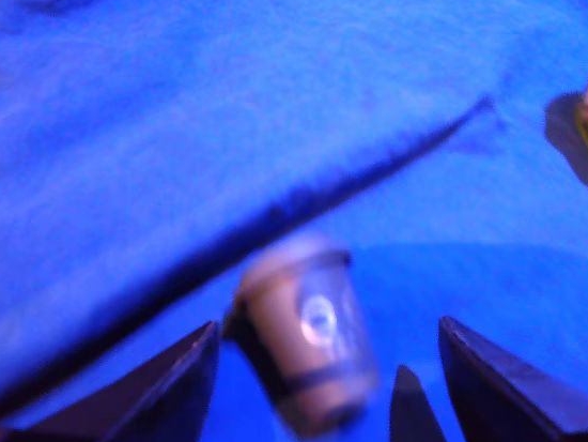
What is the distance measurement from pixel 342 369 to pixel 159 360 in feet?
0.141

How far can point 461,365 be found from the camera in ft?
0.353

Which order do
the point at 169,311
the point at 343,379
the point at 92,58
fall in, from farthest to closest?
the point at 92,58 > the point at 169,311 > the point at 343,379

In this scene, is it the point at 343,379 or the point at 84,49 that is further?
the point at 84,49

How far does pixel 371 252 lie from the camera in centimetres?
16.6

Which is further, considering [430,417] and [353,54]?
[353,54]

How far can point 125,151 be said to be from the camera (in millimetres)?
178

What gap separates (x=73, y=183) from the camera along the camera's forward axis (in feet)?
0.548

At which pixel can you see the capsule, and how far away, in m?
[307,335], 0.119 m

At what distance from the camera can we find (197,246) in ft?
0.450

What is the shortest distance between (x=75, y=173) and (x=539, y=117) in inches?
7.77

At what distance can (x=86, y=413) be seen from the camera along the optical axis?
8.3cm

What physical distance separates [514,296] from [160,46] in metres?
0.178

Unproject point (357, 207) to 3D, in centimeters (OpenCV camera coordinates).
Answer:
(2.3, -0.5, 17.7)

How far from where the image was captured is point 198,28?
0.231 metres

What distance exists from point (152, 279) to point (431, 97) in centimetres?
13.8

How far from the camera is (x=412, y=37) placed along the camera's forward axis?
241mm

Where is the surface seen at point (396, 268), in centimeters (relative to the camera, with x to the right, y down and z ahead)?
(3.5, 1.6, 16.3)
